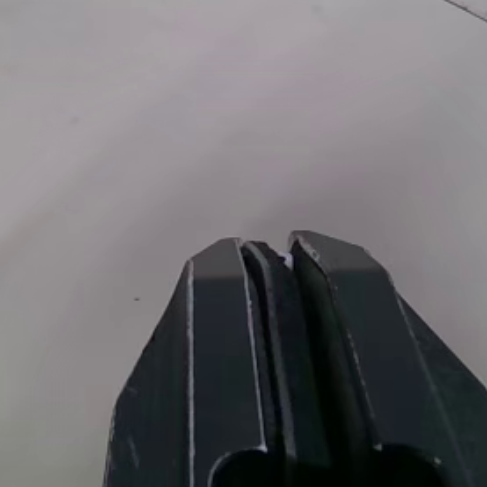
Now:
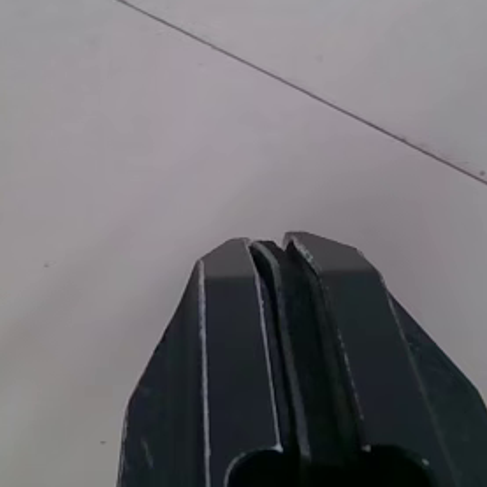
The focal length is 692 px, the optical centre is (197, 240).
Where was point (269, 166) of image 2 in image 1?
[318, 27]
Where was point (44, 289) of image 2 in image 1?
[69, 138]
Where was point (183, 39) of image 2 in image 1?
out of view
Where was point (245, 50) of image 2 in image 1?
out of view
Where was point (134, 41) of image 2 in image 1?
out of view
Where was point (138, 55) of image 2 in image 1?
out of view
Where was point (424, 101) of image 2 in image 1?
out of view
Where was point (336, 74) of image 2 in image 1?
out of view
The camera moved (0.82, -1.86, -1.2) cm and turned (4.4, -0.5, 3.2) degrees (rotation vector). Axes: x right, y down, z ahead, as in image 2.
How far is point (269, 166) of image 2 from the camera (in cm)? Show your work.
In image 1: (318, 27)
Lens distortion: small
With the camera's turn undone = (318, 27) rotated by (-4.4, 0.5, -3.2) degrees = (311, 77)
Parallax in y = 77 - 166 = -89 px
Pixels from centre = 77 - 240 = -163 px
Depth = (focal length * move down - pixels from centre * move ahead) / parallax = (692 * (-1.86) - (-163) * (-1.2)) / (-89) = (-1287.12 - 195.6) / (-89) = -1482.72 / (-89) = 16.7 cm
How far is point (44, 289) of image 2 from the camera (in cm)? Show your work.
In image 1: (69, 138)
Lens distortion: small
With the camera's turn undone = (69, 138) rotated by (-4.4, 0.5, -3.2) degrees = (72, 199)
Parallax in y = 199 - 289 = -90 px
Pixels from centre = 199 - 240 = -41 px
Depth = (focal length * move down - pixels from centre * move ahead) / parallax = (692 * (-1.86) - (-41) * (-1.2)) / (-90) = (-1287.12 - 49.2) / (-90) = -1336.32 / (-90) = 14.8 cm
